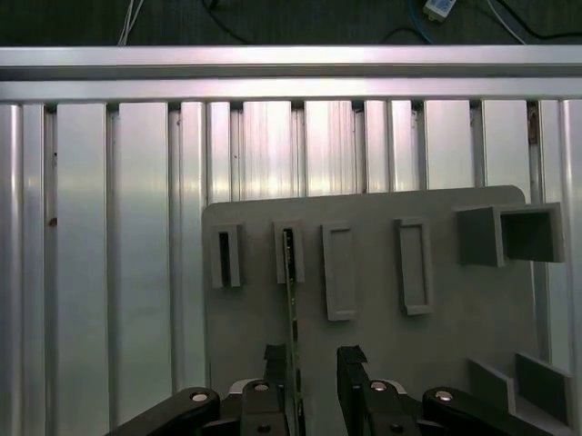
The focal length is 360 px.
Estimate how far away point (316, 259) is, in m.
0.222
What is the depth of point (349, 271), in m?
0.217
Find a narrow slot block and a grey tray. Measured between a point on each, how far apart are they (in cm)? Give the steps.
Narrow slot block: pixel (288, 250), depth ≈ 20.4 cm
Grey tray: pixel (381, 363), depth ≈ 22.3 cm
Difference across the image ≈ 9.2 cm
Depth difference = 22.3 − 20.4 = 1.9 cm
Distance = √(difference across the image² + depth difference²) = √(9.2² + 1.9²) = 9.4 cm
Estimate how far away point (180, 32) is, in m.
1.066
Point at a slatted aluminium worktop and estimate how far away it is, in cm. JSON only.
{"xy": [128, 226], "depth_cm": 22.9}
